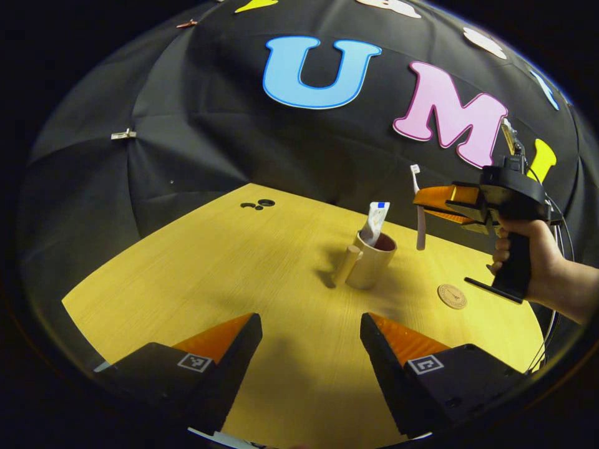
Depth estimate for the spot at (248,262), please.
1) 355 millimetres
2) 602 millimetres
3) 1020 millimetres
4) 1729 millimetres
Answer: 1
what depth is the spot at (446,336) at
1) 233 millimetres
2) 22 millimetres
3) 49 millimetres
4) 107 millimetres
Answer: 1
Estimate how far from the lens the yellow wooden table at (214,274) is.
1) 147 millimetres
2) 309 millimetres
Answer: 2
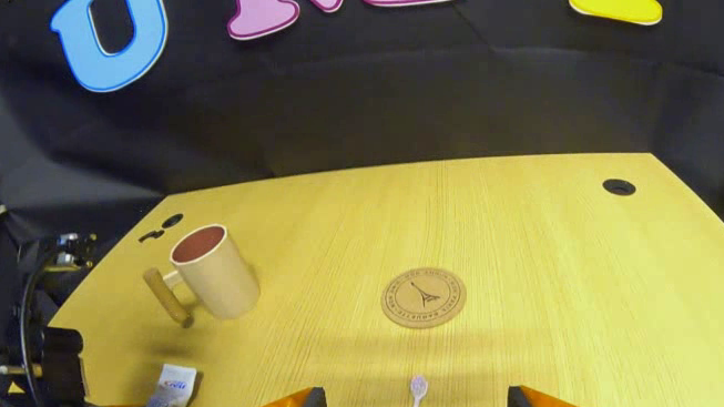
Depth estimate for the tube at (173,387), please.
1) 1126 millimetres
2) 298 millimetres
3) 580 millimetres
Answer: 2
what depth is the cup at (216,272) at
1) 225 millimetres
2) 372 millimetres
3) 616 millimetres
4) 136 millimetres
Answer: 2
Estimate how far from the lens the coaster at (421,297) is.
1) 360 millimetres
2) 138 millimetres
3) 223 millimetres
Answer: 1
